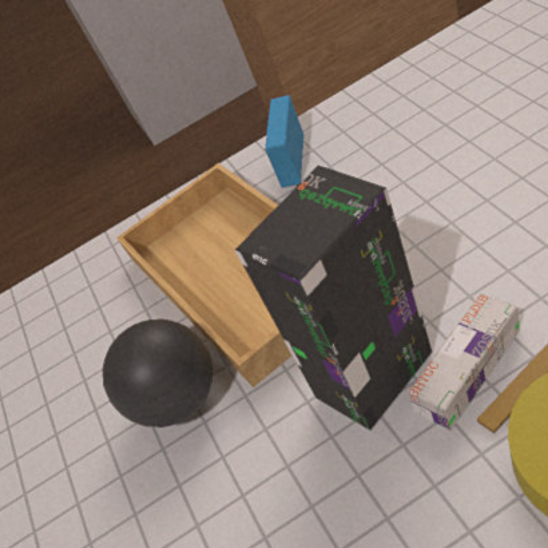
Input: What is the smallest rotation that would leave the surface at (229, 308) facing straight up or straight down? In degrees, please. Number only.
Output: 0
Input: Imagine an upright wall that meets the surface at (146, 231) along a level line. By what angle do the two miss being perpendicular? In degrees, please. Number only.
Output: 90
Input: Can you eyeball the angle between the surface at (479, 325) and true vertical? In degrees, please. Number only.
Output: 90
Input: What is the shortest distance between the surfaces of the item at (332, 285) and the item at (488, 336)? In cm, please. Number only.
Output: 1.2
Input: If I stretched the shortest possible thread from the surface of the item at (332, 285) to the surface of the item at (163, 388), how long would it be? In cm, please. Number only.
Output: 5.1
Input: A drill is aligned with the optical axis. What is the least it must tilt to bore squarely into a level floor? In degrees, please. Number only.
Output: 47
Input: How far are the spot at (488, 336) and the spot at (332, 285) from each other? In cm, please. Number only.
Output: 9.8
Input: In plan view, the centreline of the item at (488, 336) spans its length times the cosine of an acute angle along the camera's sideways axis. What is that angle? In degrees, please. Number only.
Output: 49
